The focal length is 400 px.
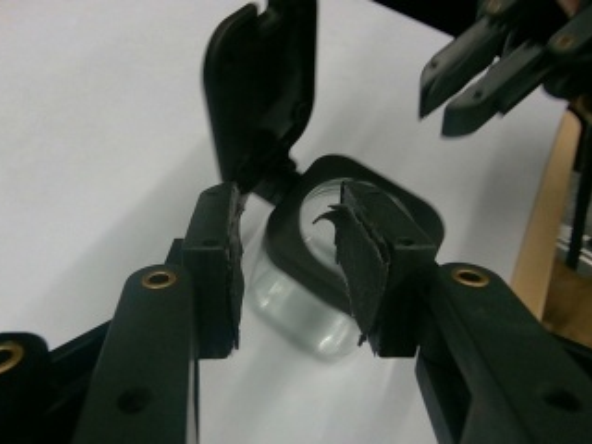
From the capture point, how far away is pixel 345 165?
8.46 inches

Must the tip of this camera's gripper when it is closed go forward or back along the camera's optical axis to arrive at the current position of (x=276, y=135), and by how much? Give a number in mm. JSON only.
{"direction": "forward", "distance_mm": 80}

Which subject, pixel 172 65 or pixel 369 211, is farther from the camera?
pixel 172 65

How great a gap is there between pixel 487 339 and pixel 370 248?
0.032m

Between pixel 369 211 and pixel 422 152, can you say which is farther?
pixel 422 152

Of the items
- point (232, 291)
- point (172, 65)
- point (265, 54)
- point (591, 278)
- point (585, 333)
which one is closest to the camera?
point (232, 291)

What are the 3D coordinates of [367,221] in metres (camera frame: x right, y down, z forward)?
(0.016, 0.000, 0.092)

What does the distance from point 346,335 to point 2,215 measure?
23.0 centimetres

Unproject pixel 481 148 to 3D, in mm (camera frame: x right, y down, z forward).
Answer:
(167, -66, 377)

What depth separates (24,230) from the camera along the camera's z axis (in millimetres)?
238

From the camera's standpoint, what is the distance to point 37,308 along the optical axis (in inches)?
8.47

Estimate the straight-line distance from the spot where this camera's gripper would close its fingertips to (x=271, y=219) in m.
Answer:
0.080

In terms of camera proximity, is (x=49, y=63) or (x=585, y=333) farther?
(x=49, y=63)

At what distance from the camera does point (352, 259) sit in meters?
0.100

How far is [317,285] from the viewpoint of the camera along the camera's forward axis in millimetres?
178

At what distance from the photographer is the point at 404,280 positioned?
0.265 feet

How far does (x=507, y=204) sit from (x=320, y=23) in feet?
0.885

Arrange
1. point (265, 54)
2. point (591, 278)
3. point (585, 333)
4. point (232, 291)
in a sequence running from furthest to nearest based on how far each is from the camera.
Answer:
1. point (591, 278)
2. point (585, 333)
3. point (265, 54)
4. point (232, 291)

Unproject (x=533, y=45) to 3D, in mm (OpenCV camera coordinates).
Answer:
(92, -69, 165)

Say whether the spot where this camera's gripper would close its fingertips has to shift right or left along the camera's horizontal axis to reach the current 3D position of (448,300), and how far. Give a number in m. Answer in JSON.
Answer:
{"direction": "right", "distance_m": 0.030}

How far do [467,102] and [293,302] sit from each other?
0.490 feet

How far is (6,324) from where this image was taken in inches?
8.14

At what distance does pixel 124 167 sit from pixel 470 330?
0.891ft

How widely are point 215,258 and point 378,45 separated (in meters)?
0.426

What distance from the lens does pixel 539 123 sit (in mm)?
418

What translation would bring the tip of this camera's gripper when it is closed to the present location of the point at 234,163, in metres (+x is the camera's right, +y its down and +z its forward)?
(-0.023, -0.021, 0.067)

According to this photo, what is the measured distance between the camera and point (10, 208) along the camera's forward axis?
0.801 feet
